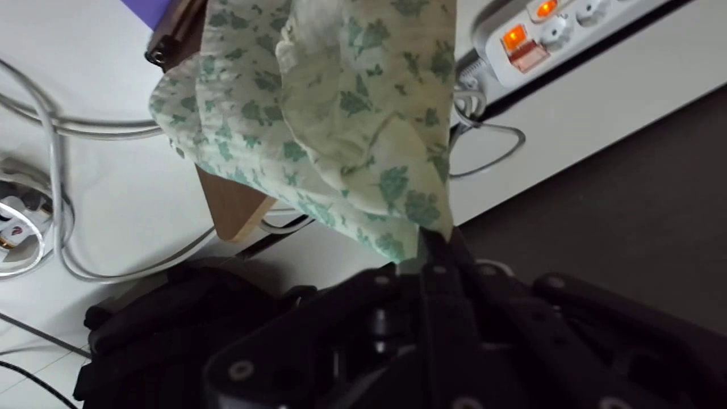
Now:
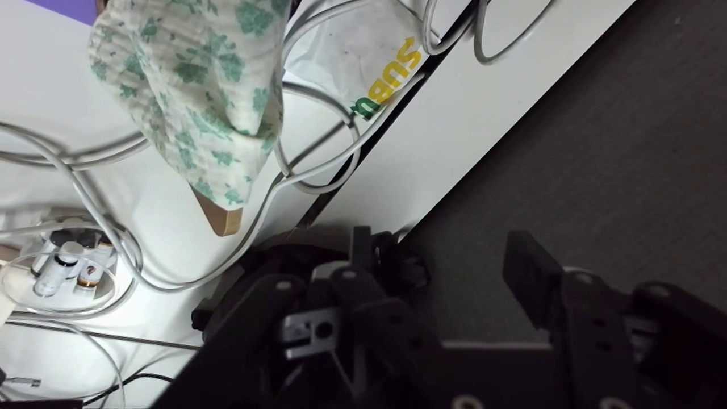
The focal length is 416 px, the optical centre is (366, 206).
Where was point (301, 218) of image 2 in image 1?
[242, 250]
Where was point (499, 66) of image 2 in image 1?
[453, 182]
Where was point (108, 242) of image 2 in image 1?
[48, 209]
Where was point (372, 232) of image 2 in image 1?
[301, 283]
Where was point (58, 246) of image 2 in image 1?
[1, 197]
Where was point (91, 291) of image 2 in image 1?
[4, 252]
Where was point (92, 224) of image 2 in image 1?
[43, 187]
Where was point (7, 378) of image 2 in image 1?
out of view
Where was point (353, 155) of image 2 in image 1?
hidden
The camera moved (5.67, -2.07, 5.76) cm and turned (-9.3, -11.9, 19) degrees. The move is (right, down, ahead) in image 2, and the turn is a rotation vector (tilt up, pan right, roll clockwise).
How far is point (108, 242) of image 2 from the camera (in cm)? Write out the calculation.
Match in image 1: (48, 209)
Lens distortion: small
With the camera's turn undone = (48, 209) rotated by (9.3, 11.9, -19) degrees = (173, 224)
Parallax in x = 173 - 108 = 65 px
Pixels from centre = 173 - 366 = -193 px
Depth = (focal length * move right - pixels from centre * move ahead) / parallax = (416 * 5.67 - (-193) * 5.76) / 65 = (2358.72 - (-1111.68)) / 65 = 3470.4 / 65 = 53.4 cm
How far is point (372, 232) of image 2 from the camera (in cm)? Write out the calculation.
Match in image 1: (301, 283)
Lens distortion: small
With the camera's turn undone = (301, 283) rotated by (9.3, 11.9, -19) degrees = (404, 218)
Parallax in x = 404 - 372 = 32 px
Pixels from centre = 404 - 366 = 38 px
Depth = (focal length * move right - pixels from centre * move ahead) / parallax = (416 * 5.67 - 38 * 5.76) / 32 = (2358.72 - 218.88) / 32 = 2139.84 / 32 = 66.9 cm
